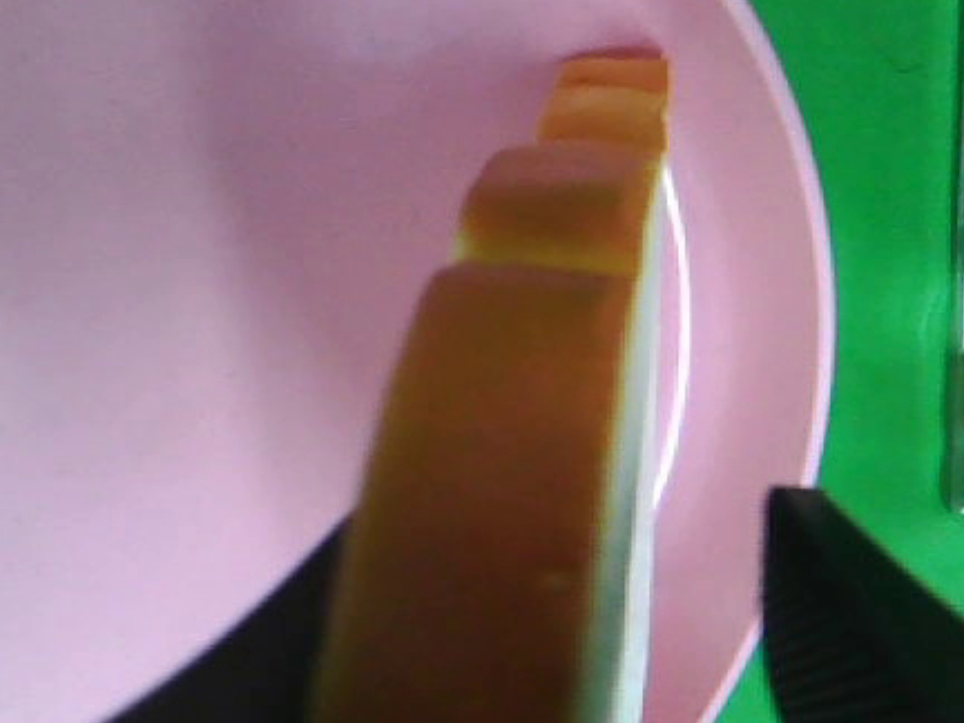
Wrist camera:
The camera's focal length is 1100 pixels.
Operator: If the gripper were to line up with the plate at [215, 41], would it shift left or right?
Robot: left
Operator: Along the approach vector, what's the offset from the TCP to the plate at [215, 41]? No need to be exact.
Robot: Around 6 cm forward.
